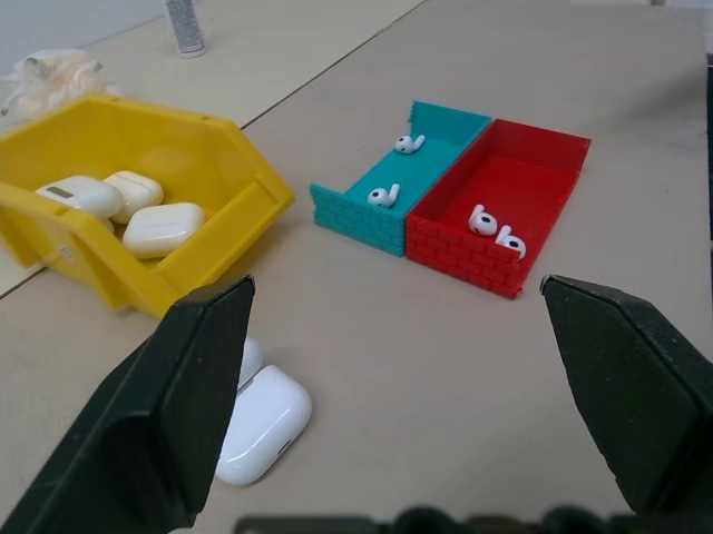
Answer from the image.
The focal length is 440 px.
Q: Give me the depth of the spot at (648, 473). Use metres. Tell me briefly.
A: The scene depth at the spot at (648, 473) is 0.067 metres.
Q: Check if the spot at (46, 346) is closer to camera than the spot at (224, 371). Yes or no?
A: No
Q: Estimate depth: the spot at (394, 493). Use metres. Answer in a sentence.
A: The z-distance from the camera to the spot at (394, 493) is 0.176 metres.
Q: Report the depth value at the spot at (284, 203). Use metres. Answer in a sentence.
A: Seen from the camera, the spot at (284, 203) lies at a depth of 0.277 metres.
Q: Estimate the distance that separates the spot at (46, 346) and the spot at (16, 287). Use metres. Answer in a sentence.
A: The actual distance between the spot at (46, 346) and the spot at (16, 287) is close to 0.063 metres.
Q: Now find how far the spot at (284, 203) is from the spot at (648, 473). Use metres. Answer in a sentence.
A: The estimated distance from the spot at (284, 203) to the spot at (648, 473) is 0.239 metres.
